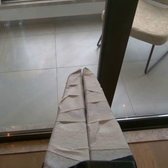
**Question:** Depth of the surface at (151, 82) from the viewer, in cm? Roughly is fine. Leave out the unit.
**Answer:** 136

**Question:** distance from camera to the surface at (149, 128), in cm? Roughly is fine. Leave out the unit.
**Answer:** 117

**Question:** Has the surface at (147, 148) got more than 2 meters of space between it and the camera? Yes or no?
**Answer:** No.

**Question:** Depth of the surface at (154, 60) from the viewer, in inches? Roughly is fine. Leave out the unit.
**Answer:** 59

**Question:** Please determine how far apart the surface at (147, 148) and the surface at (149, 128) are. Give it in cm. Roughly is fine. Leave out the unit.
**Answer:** 14

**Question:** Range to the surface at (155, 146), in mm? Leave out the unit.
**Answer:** 1097

